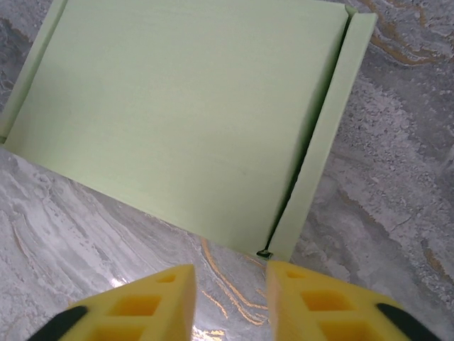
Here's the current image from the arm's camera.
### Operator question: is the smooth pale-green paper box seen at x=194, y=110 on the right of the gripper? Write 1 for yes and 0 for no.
0

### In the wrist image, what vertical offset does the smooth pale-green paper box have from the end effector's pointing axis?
Up 4.6 cm

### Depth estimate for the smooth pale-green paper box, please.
11.4 cm

